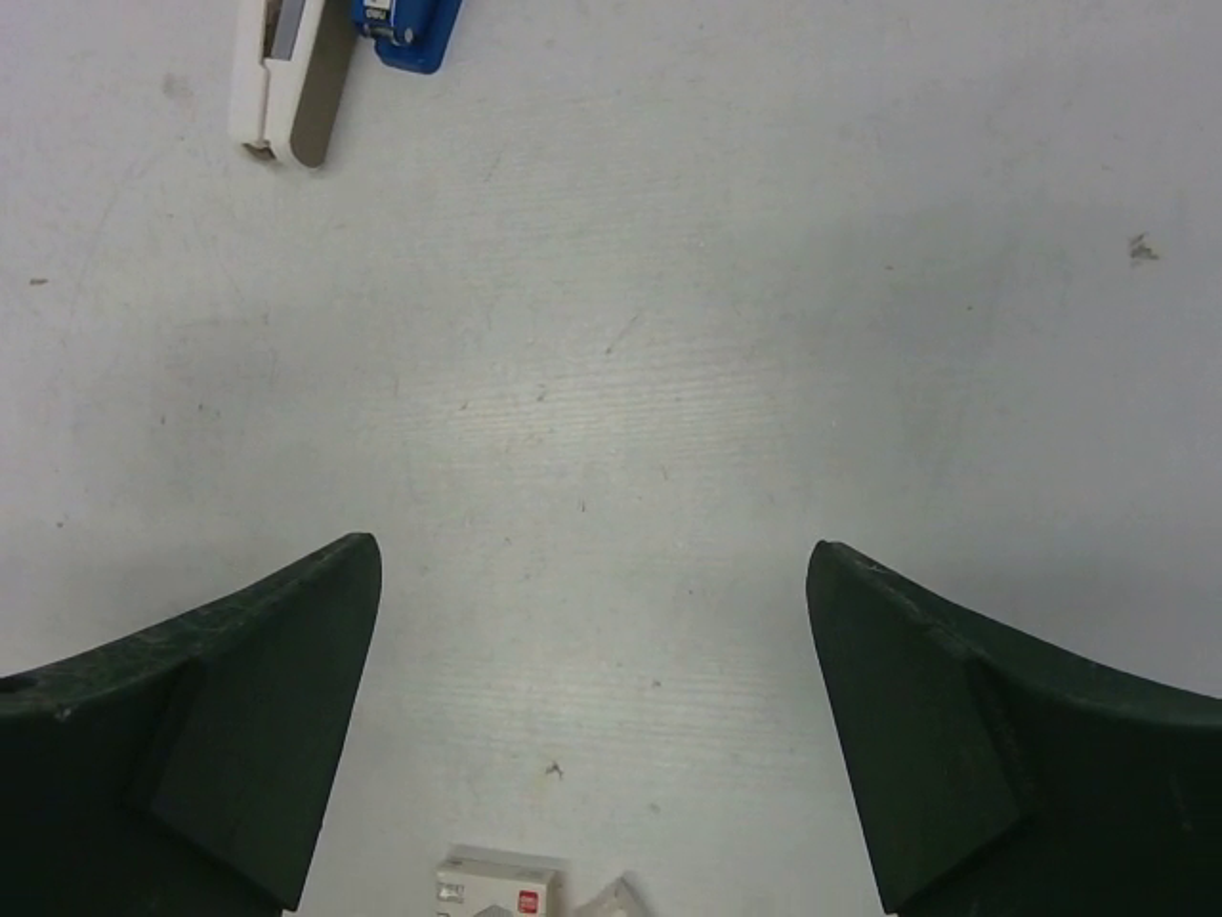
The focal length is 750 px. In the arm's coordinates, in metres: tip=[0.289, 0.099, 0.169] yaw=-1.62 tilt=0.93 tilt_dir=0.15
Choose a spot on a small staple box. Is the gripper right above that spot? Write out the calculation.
Small staple box: at (472, 887)
Where the gripper would land: (700, 515)
Gap right in the picture ≈ -0.094 m
Gap up in the picture ≈ -0.160 m
Picture right, in the arm's axes = (cos(yaw), sin(yaw)) = (cos(-1.62), sin(-1.62)) = (-0.049, -0.999)
Picture up, in the arm's axes = (-sin(yaw), cos(yaw)) = (0.999, -0.049)
Move = gap right * picture right + gap up * picture up = -0.094 * (-0.049, -0.999) + (-0.160) * (0.999, -0.049) = (-0.155, 0.102) m
Target = tip + move = (0.289, 0.099) + (-0.155, 0.102) = (0.134, 0.201) m
Distance to move = sqrt((-0.155)^2 + 0.102^2) = 0.186 m
Lined up (within 0.02 m)? 0.186 >= 0.02, so no
